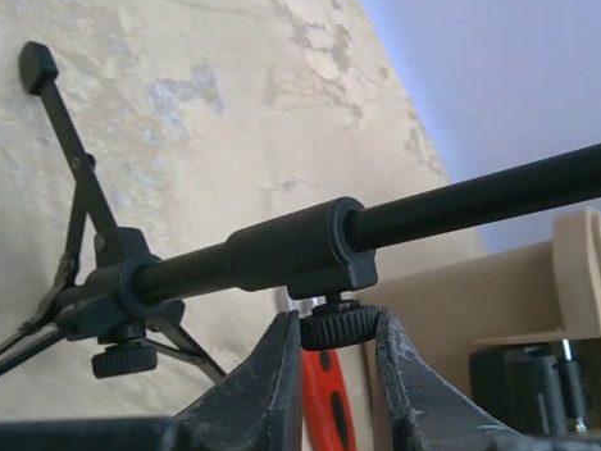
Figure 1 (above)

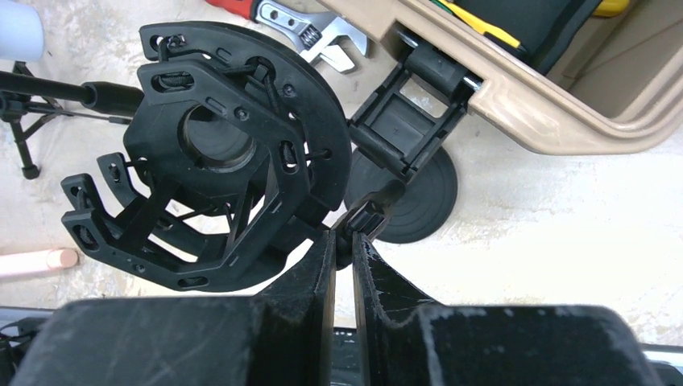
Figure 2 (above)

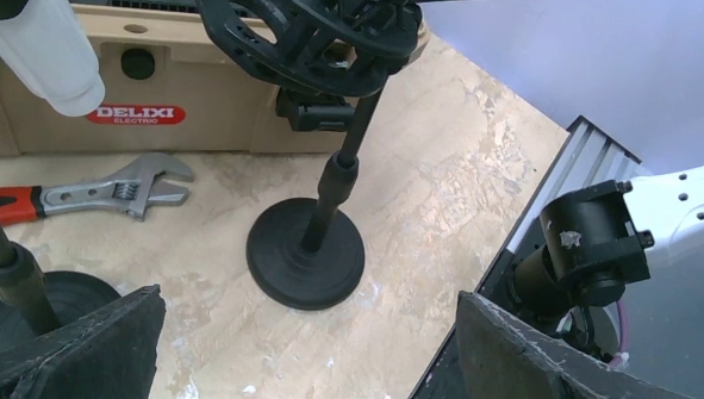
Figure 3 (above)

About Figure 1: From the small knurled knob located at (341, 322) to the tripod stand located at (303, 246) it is 21 mm.
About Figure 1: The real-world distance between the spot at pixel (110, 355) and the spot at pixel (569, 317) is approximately 221 mm.
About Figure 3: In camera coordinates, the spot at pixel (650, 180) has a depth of 394 mm.
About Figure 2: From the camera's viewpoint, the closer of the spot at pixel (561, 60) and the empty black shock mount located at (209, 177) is the empty black shock mount located at (209, 177).
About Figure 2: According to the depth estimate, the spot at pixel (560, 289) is 311 mm from the camera.
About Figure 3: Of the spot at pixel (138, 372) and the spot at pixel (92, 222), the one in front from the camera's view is the spot at pixel (138, 372).
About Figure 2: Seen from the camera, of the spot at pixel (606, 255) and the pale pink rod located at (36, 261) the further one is the pale pink rod located at (36, 261).
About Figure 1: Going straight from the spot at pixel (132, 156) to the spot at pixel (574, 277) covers 234 mm.
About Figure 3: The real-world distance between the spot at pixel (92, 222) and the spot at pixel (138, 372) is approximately 349 mm.
